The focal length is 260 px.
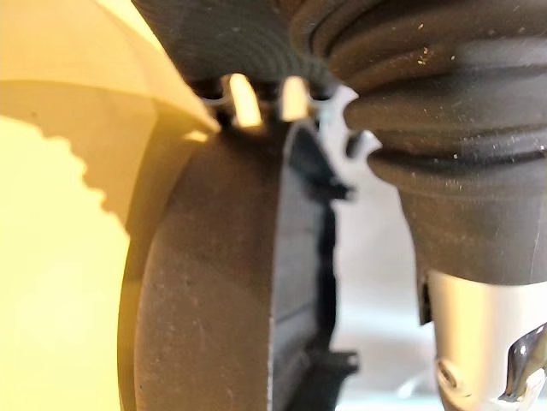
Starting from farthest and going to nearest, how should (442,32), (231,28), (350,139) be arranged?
(350,139) > (231,28) > (442,32)

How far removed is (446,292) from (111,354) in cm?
11.0

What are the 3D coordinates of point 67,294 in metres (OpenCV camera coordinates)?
(-0.065, 0.025, 0.079)

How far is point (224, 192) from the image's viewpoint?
87 mm

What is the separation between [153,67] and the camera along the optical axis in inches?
4.36

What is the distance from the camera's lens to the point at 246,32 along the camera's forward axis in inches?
2.84

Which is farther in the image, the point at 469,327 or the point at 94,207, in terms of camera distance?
the point at 94,207

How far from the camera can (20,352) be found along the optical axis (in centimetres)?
6.9

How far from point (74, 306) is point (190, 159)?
6.3cm

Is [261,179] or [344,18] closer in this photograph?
[344,18]

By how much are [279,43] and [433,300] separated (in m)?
0.084

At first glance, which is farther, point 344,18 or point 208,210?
point 208,210

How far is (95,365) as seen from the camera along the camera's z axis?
0.290ft

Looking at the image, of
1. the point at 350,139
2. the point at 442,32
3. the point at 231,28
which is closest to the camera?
the point at 442,32

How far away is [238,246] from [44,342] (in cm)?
6.2

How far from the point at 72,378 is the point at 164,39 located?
10.8 centimetres

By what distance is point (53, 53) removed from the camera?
0.234ft

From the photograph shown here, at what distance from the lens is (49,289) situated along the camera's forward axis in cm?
7.5

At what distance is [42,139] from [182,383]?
7.8cm

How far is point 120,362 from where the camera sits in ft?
0.316

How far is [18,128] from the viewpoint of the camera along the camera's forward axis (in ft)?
0.209

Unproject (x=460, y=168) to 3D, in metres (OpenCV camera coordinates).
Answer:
(0.035, -0.009, 0.051)

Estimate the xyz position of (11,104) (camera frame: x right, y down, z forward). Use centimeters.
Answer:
(-6.5, -2.6, 6.2)
